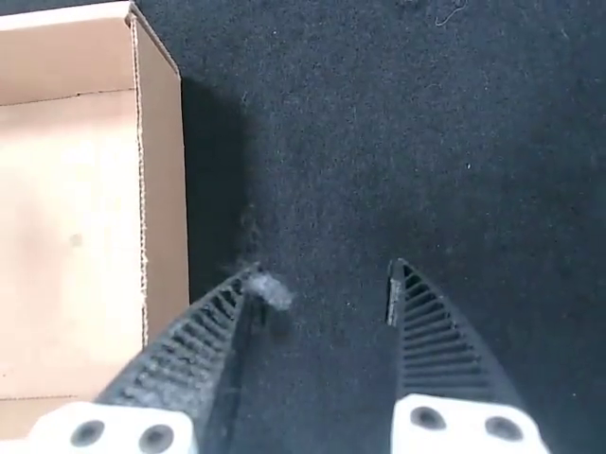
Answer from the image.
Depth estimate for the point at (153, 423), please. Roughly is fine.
77 millimeters.

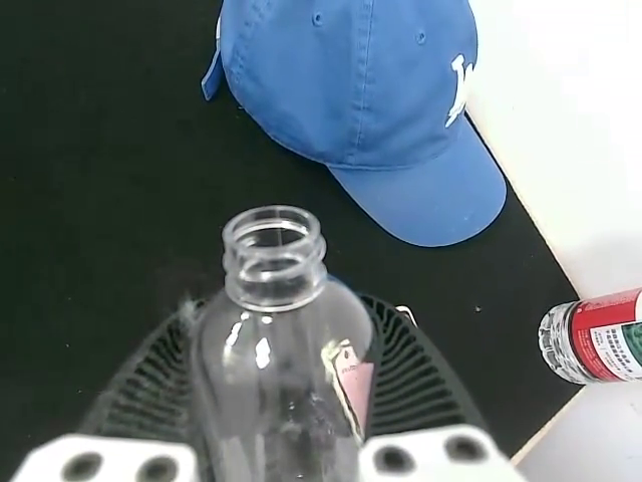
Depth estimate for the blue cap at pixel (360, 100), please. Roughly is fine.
276 millimeters.

